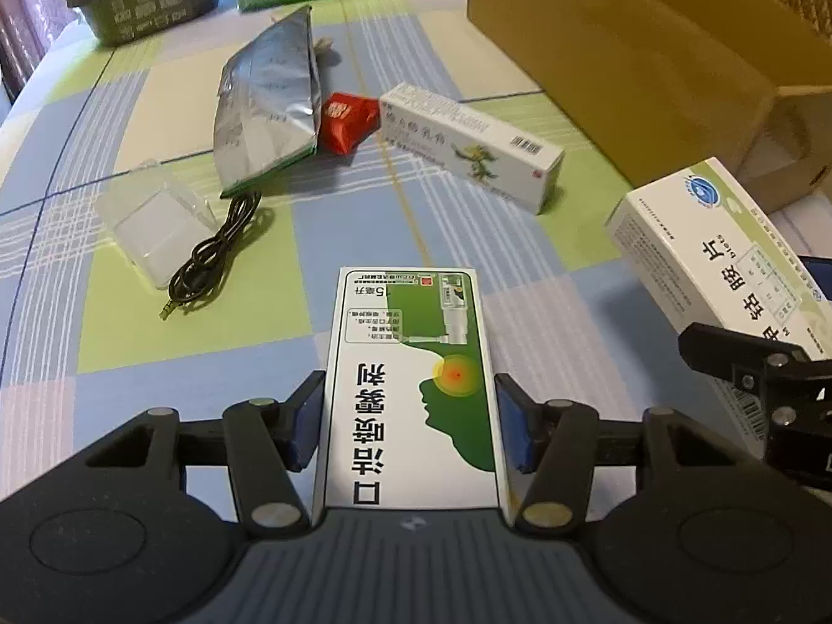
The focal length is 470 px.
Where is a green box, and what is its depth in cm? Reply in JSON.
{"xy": [410, 390], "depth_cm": 14.1}
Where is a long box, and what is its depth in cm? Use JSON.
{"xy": [472, 147], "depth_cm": 27.8}
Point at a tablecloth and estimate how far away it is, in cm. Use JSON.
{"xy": [111, 134], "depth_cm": 33.7}
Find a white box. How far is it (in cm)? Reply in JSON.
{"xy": [727, 271], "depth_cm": 15.2}
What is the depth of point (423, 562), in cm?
5.2
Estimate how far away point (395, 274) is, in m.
0.177
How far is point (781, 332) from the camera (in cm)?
13.8
